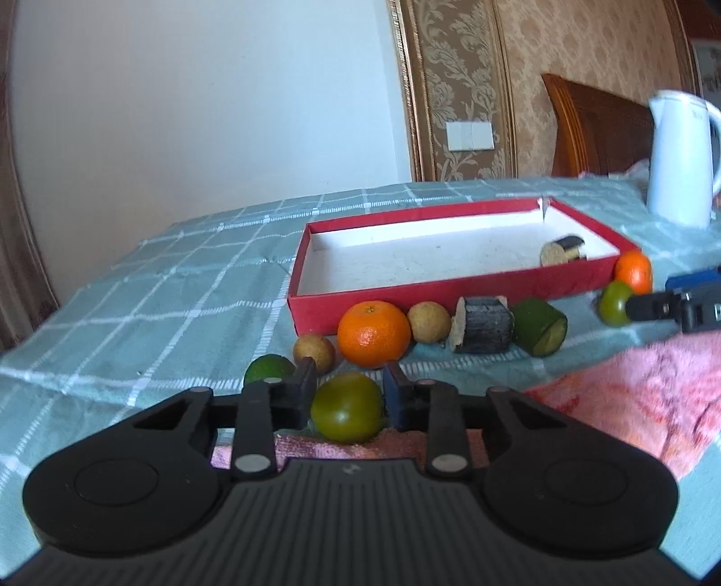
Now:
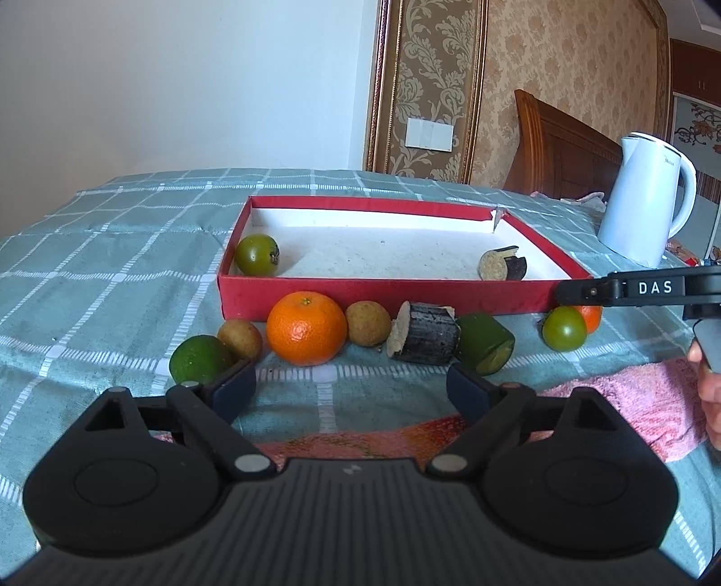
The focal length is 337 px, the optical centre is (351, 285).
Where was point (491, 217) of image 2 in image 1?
[539, 206]
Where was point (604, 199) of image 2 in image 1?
[649, 166]
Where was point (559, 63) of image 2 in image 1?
[575, 37]
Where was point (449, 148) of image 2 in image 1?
[491, 145]
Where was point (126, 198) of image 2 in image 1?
[188, 241]
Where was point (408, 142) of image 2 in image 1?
[451, 146]
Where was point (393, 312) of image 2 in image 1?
[451, 309]
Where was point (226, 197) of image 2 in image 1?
[285, 227]
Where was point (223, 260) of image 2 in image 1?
[290, 285]
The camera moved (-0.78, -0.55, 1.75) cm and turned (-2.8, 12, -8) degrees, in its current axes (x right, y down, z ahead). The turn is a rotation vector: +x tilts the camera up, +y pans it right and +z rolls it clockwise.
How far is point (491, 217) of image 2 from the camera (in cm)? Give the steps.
Match in image 1: (539, 206)
Lens distortion: too large to triangulate
Depth ≈ 41.3 cm
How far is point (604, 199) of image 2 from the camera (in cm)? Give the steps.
Match in image 1: (649, 166)
Lens distortion: too large to triangulate
Depth ≈ 136.7 cm
